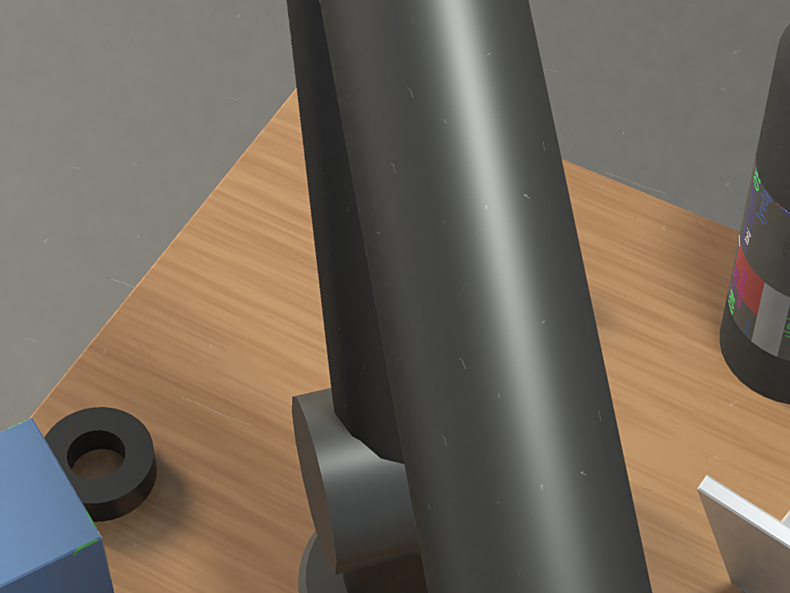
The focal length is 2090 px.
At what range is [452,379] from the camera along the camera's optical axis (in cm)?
61.2

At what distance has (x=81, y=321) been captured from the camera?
2189 millimetres

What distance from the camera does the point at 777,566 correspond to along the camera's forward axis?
97.4 centimetres

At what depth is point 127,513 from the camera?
3.746 feet

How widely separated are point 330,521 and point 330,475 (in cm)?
2.2

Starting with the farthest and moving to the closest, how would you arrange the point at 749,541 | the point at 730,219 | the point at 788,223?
the point at 730,219
the point at 788,223
the point at 749,541

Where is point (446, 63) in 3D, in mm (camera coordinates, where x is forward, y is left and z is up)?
(631, -16, 70)

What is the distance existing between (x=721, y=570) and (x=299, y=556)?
0.23m

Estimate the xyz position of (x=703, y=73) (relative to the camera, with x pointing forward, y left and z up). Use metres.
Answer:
(2.407, -0.354, 0.256)

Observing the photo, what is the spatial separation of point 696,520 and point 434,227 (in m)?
0.56

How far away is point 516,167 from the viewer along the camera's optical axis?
0.63 metres

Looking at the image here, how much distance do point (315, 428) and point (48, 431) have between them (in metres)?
0.25

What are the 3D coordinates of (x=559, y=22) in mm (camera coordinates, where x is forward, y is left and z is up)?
(2458, -193, 321)

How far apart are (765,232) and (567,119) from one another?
1278mm

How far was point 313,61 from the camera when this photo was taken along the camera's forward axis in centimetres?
83.1

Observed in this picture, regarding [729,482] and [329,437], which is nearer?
[329,437]

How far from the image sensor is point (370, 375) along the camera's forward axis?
92.2 centimetres

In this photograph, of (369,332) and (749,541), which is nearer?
(369,332)

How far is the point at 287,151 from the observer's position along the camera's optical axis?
1.30 metres

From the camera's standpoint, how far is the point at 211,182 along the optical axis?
230.7cm

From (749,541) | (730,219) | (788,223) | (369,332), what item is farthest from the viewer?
(730,219)

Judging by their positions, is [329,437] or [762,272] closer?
[329,437]

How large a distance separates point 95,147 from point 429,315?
176.2cm
